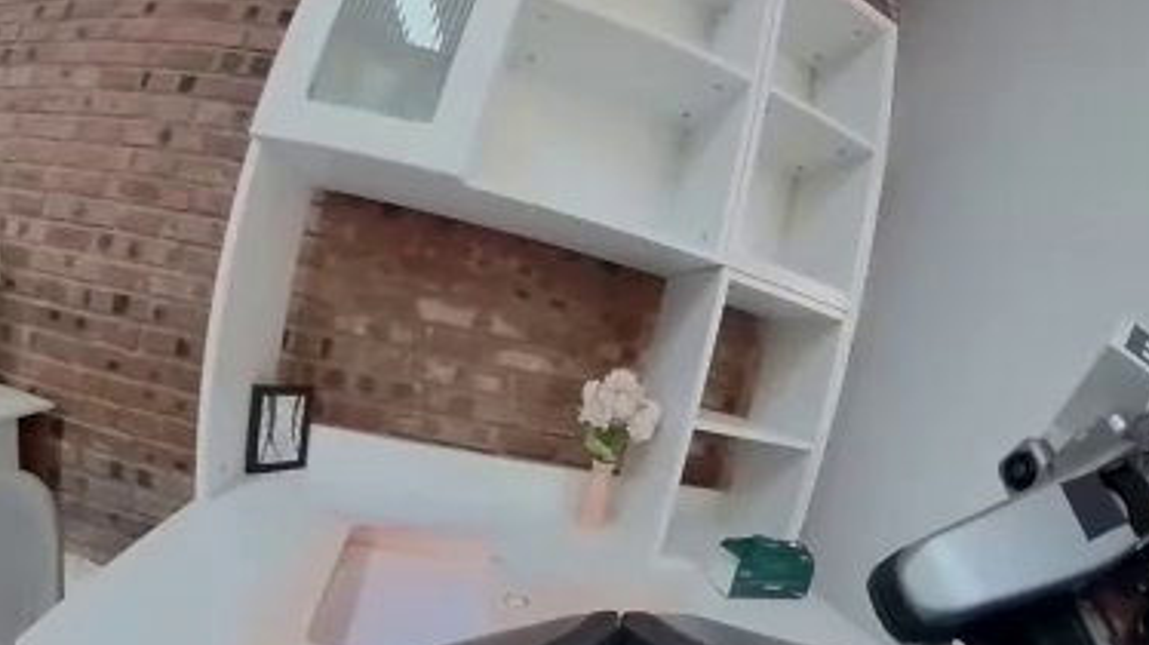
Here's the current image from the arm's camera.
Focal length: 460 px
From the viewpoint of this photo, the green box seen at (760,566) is 69 centimeters away.
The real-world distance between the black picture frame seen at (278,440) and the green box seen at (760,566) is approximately 84 centimeters.
